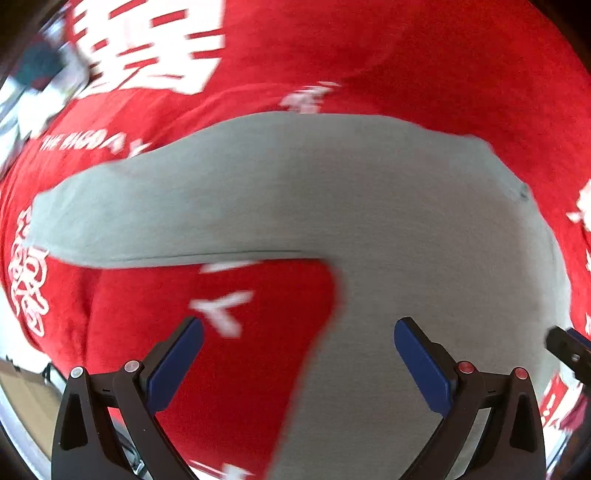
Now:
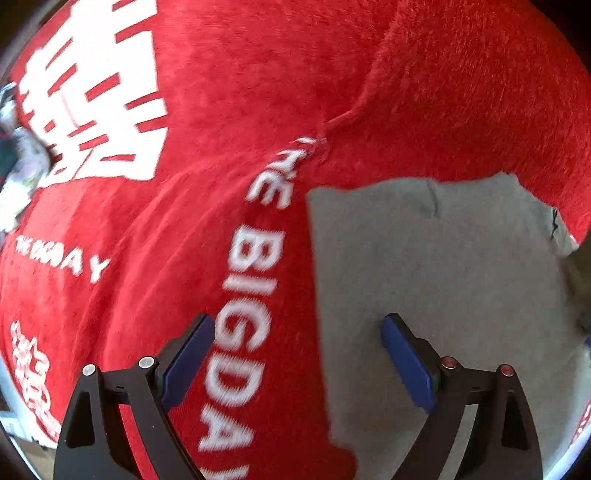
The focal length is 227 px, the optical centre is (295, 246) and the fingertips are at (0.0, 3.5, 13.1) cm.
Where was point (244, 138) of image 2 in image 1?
[283, 75]
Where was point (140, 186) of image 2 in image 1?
[185, 98]
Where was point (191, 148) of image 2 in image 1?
[239, 76]
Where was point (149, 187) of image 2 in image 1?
[194, 98]
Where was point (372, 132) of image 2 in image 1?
[375, 83]
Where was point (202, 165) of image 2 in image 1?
[246, 87]
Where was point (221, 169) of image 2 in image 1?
[263, 92]
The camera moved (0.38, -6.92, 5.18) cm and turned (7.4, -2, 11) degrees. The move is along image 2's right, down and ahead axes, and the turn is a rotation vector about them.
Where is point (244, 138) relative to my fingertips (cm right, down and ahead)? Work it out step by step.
Same point in image 1: (283, 75)
Lens distortion: too large to triangulate
Estimated depth: about 18.1 cm
Right of the camera: about -4.5 cm
Down from the camera: about -9.5 cm
From the fingertips = (right, down, depth) - fingertips = (-4.5, -9.5, 18.1) - (0.0, 3.5, 13.1) = (-4.5, -13.0, 5.0) cm
Would the fingertips close on that exact spot? no
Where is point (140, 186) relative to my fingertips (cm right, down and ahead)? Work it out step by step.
Same point in image 1: (185, 98)
Lens distortion: too large to triangulate
Estimated depth: about 19.0 cm
Right of the camera: about -16.0 cm
Down from the camera: about -6.2 cm
From the fingertips = (right, down, depth) - fingertips = (-16.0, -6.2, 19.0) - (0.0, 3.5, 13.1) = (-16.0, -9.7, 5.9) cm
Would the fingertips close on that exact spot? no
